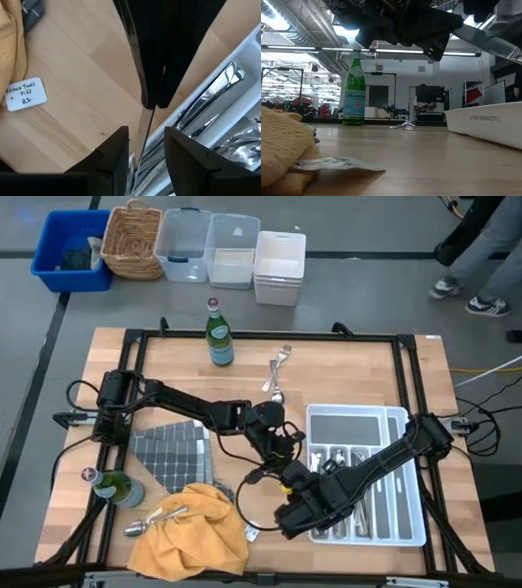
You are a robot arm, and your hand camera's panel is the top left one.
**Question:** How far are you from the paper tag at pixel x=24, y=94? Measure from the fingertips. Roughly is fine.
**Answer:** Estimated at 21 cm.

